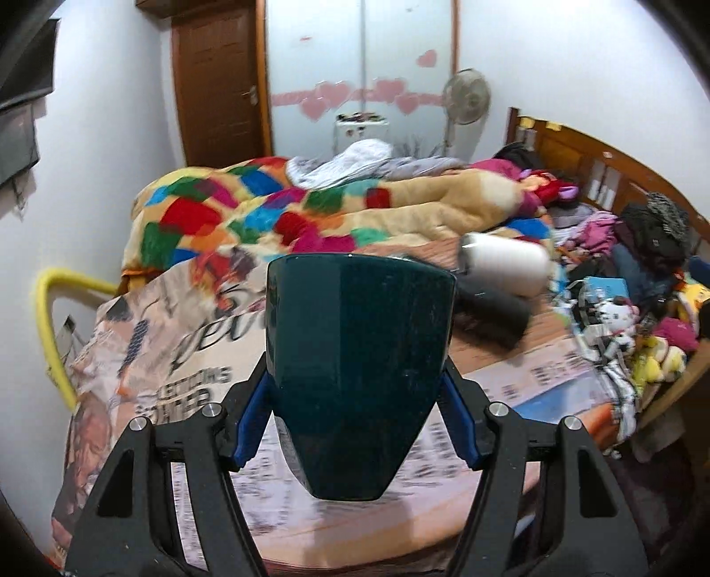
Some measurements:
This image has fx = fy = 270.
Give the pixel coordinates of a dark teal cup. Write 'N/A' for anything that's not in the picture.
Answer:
(359, 364)
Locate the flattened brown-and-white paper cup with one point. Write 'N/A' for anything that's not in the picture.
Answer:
N/A
